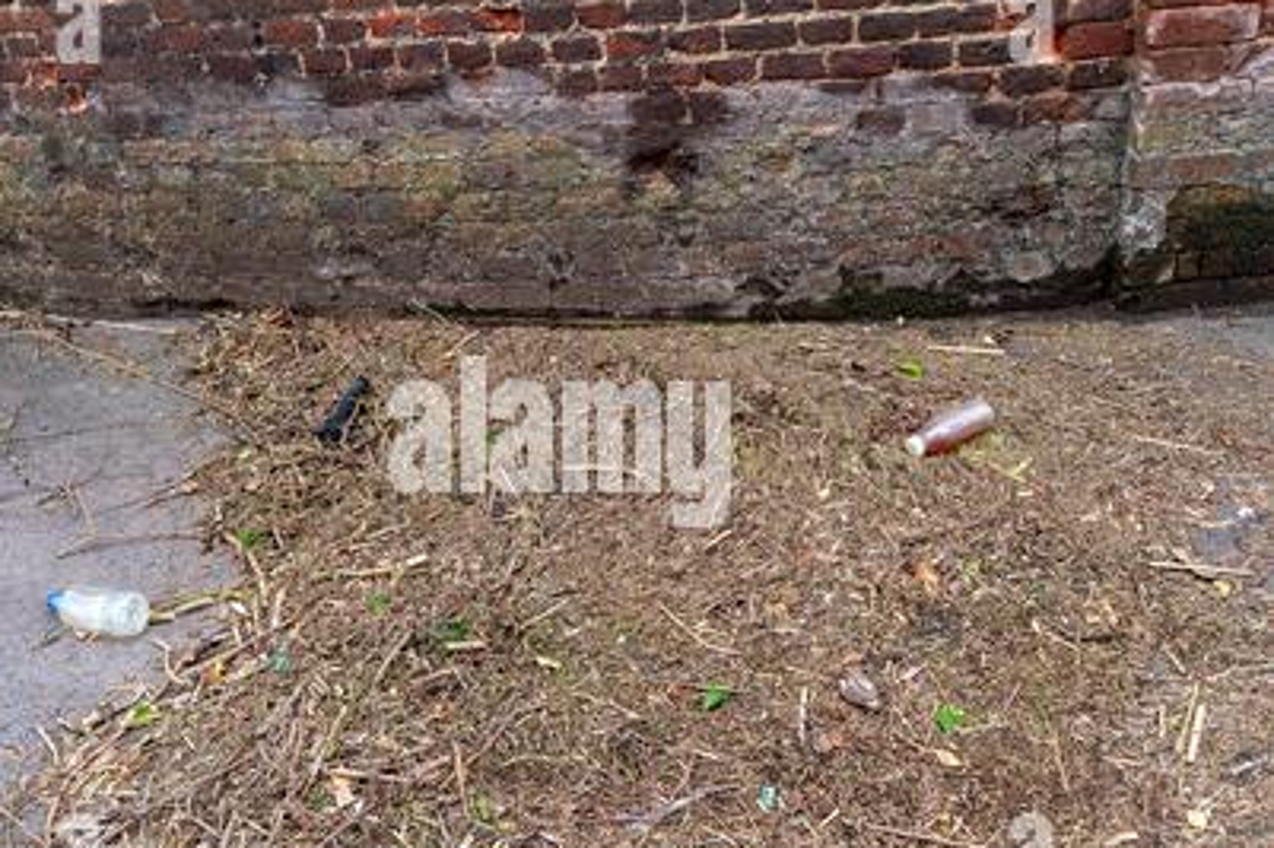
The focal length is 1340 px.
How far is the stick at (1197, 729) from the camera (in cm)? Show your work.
Edges: (1204, 701), (1188, 764)
Actual size ≈ 13.6 cm
Size in pixels = √((1204 − 1188)² + (764 − 701)²) = 65 px
Depth = focal length × actual size / size in pixels = 1340 × 13.6 / 65 = 280.4 cm
